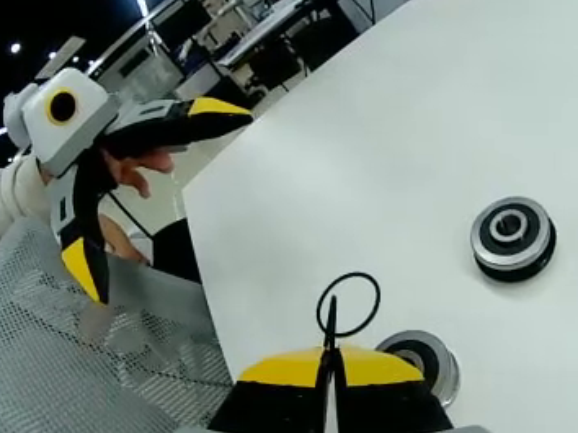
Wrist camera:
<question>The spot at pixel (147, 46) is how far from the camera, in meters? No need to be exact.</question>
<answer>It's about 4.88 m away.</answer>
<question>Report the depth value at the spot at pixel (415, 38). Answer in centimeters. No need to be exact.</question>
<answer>42 cm.</answer>
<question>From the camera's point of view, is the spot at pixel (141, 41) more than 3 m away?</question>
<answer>Yes.</answer>
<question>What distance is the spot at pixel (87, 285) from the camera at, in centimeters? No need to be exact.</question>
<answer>The spot at pixel (87, 285) sits about 17 cm away.</answer>
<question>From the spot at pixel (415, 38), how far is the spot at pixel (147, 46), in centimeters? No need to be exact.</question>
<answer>They're about 572 cm apart.</answer>
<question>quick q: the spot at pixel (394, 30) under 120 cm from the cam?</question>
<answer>Yes.</answer>
